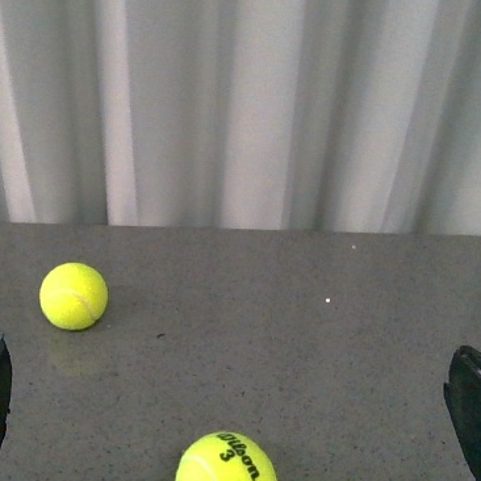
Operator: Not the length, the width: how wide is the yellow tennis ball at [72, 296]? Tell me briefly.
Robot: The real-world width of the yellow tennis ball at [72, 296] is close to 66 mm.
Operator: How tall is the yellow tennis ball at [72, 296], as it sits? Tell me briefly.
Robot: As it sits, the yellow tennis ball at [72, 296] is 61 mm tall.
